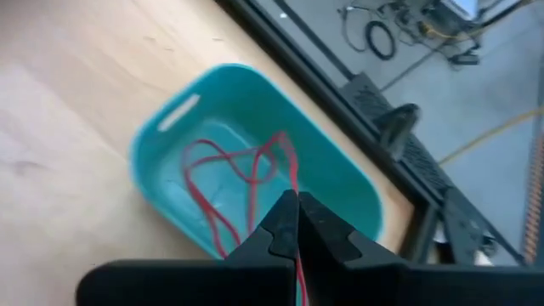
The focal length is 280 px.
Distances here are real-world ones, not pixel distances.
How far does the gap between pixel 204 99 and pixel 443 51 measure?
259.4 centimetres

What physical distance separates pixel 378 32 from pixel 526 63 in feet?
7.271

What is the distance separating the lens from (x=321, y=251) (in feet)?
0.235

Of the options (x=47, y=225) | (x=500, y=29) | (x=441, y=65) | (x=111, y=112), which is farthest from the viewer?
(x=500, y=29)

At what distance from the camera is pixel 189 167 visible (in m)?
0.199

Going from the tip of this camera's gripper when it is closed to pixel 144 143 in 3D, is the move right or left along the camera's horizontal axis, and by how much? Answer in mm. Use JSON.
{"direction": "left", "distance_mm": 80}

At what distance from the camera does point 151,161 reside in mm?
175

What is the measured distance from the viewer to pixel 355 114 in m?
0.271

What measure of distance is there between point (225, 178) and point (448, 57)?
8.568ft

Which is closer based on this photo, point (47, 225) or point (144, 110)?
point (47, 225)

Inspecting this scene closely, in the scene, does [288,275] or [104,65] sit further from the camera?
[104,65]

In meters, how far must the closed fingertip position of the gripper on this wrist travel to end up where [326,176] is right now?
0.111

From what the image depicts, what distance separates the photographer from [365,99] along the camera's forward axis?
0.736m

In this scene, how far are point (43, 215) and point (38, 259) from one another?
0.078 ft

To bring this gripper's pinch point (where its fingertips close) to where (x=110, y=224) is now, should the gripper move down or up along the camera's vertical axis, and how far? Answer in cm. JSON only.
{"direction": "down", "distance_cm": 2.5}

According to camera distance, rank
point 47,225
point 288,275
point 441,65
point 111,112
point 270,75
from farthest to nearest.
point 441,65 > point 270,75 > point 111,112 > point 47,225 > point 288,275

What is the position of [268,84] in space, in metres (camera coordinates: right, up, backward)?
(-0.004, 0.046, -0.183)

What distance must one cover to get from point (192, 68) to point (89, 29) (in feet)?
0.248

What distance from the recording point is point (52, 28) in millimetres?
188

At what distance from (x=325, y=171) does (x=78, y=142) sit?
0.170 meters

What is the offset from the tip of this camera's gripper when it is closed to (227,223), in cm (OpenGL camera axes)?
(-4.4, -3.1, -9.0)

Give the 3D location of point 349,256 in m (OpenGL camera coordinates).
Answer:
(0.017, -0.022, -0.060)

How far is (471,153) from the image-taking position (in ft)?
6.399

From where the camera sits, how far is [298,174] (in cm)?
22.9

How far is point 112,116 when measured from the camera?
0.189 metres

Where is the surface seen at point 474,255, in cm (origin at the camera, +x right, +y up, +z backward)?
(20.7, -10.4, -28.2)

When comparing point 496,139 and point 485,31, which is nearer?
point 496,139
